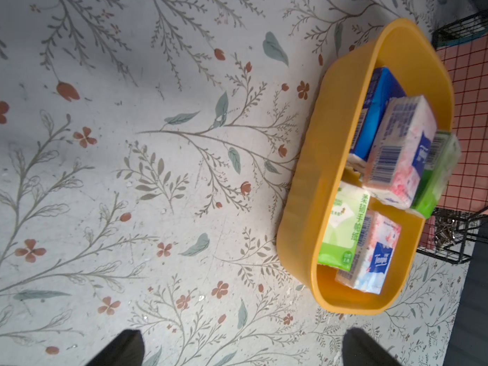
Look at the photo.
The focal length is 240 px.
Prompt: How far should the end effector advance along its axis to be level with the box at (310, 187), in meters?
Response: roughly 0.128 meters

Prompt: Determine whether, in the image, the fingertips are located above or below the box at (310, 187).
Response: below

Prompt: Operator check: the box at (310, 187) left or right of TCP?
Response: right

